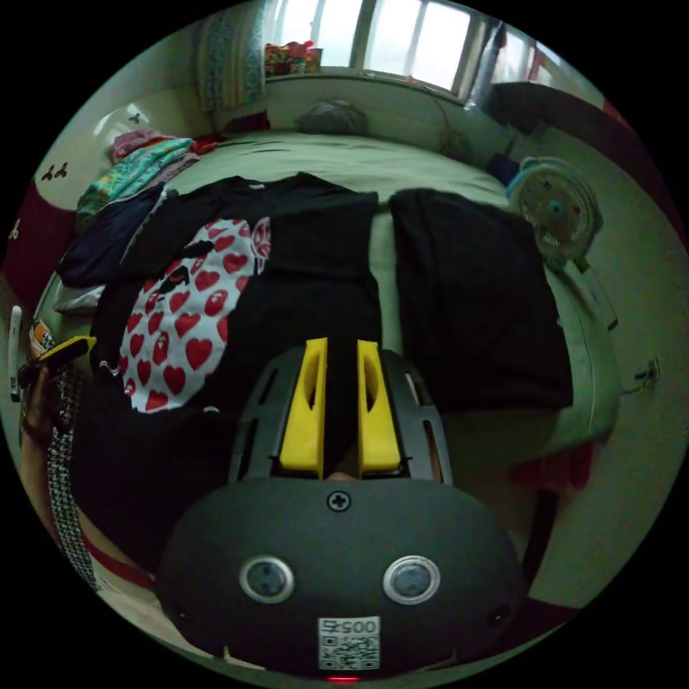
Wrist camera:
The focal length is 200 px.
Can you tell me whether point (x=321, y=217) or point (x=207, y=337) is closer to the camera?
point (x=207, y=337)
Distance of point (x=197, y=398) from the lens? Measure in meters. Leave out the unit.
0.194
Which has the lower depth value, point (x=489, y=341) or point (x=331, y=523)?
point (x=331, y=523)
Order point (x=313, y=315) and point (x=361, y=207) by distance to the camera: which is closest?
point (x=313, y=315)
